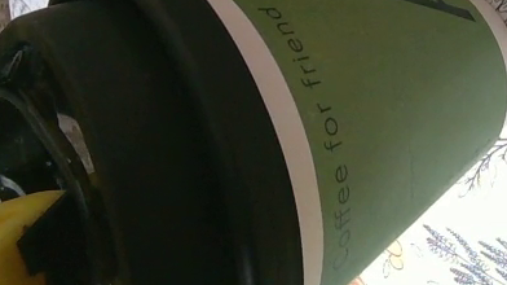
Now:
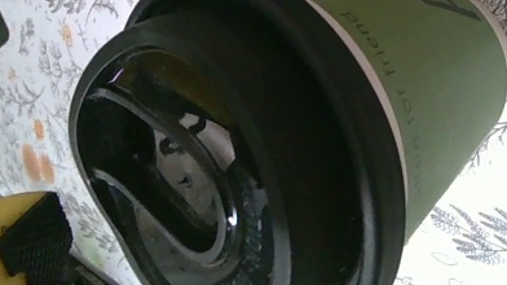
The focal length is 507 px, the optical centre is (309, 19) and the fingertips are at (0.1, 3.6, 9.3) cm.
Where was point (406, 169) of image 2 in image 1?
[318, 204]
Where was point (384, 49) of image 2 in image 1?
[311, 54]
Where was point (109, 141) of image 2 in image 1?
[20, 145]
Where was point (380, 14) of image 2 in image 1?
[320, 11]
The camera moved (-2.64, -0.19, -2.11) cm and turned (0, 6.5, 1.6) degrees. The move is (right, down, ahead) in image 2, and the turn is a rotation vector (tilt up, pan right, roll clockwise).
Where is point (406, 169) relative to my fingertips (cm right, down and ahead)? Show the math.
Match in image 1: (318, 204)
Lens distortion: small
Corrected for the turn = (318, 204) rotated by (0, -6.5, -1.6) degrees = (266, 205)
Disparity in x = 266 - 406 = -140 px
Pixels from centre = 266 - 309 = -43 px
Depth = (focal length * move right - pixels from centre * move ahead) / disparity = (507 * (-2.64) - (-43) * (-2.11)) / (-140) = (-1338.48 - 90.73) / (-140) = -1429.21 / (-140) = 10.2 cm
Right of the camera = (x - centre x) * depth / focal length = (406 - 309) * 10.2 / 507 = 2.0 cm
Down from the camera = (y - centre y) * depth / focal length = (169 - 19) * 10.2 / 507 = 3.0 cm
Offset = (right, down, depth) - fingertips = (2.0, 3.0, 10.2) - (0.1, 3.6, 9.3) = (1.9, -0.6, 0.9) cm
Is that point where the fingertips would close? maybe
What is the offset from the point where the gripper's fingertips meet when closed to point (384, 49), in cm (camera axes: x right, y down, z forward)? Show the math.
Match in image 1: (311, 54)
Lens distortion: small
Corrected for the turn = (311, 54) rotated by (0, -6.5, -1.6) degrees = (254, 55)
Disparity in x = 254 - 384 = -130 px
Pixels from centre = 254 - 309 = -55 px
Depth = (focal length * move right - pixels from centre * move ahead) / disparity = (507 * (-2.64) - (-55) * (-2.11)) / (-130) = (-1338.48 - 116.05) / (-130) = -1454.53 / (-130) = 11.2 cm
Right of the camera = (x - centre x) * depth / focal length = (384 - 309) * 11.2 / 507 = 1.7 cm
Down from the camera = (y - centre y) * depth / focal length = (49 - 19) * 11.2 / 507 = 0.7 cm
Offset = (right, down, depth) - fingertips = (1.7, 0.7, 11.2) - (0.1, 3.6, 9.3) = (1.6, -2.9, 1.9) cm
Is that point where the fingertips would close? no
